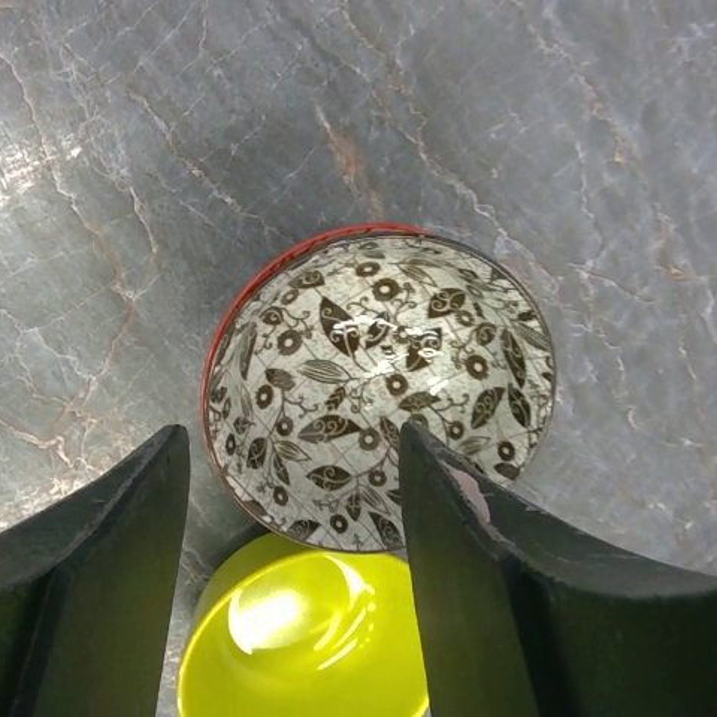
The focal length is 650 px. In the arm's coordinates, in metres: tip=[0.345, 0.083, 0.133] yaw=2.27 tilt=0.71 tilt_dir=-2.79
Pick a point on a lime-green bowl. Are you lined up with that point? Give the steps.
Lime-green bowl: pixel (305, 649)
Spot straight below the gripper: (239, 378)
Error right in the image ≈ 0.039 m
Error up in the image ≈ -0.148 m
Image right, in the arm's axes = (cos(yaw), sin(yaw)) = (cos(2.27), sin(2.27)) = (-0.644, 0.765)
Image up, in the arm's axes = (-sin(yaw), cos(yaw)) = (-0.765, -0.644)
Move = error right · image right + error up · image up = 0.039 · (-0.644, 0.765) + (-0.148) · (-0.765, -0.644) = (0.088, 0.125) m
Target = tip + move = (0.345, 0.083) + (0.088, 0.125) = (0.433, 0.208) m
Length of the move = √(0.088² + 0.125²) = 0.153 m
Lined up (within 0.02 m)? 0.153 ≥ 0.02, so no
